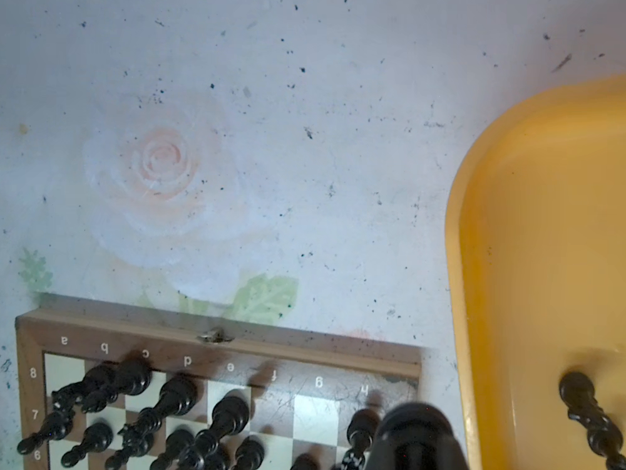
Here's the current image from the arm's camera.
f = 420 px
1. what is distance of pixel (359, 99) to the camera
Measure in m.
Around 0.219 metres.
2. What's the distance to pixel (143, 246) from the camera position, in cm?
Around 27.9 centimetres.
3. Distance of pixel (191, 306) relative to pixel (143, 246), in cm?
Around 4.3 centimetres.
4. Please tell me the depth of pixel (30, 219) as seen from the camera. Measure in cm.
Around 30.2 centimetres.
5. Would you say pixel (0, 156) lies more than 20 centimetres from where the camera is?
Yes.
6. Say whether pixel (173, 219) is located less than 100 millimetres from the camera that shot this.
No.
